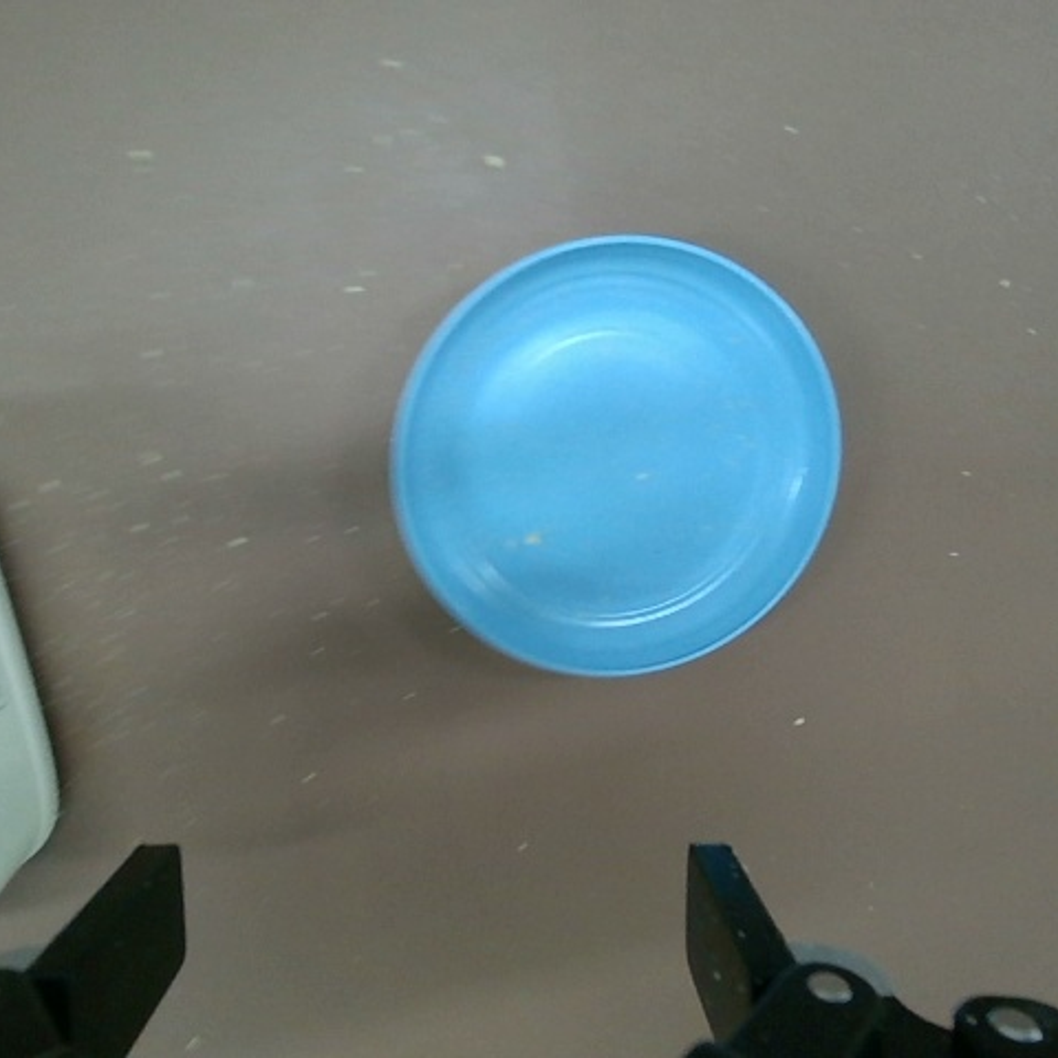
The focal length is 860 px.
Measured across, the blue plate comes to 19.9 cm.
